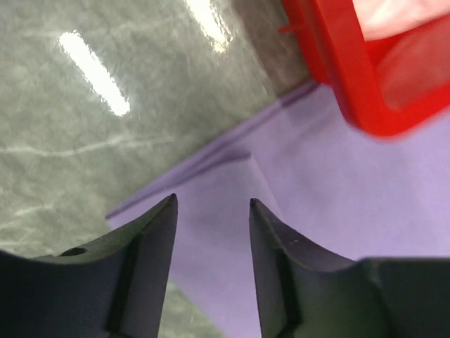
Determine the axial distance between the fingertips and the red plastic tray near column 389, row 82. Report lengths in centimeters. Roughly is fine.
5

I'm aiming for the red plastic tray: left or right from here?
right

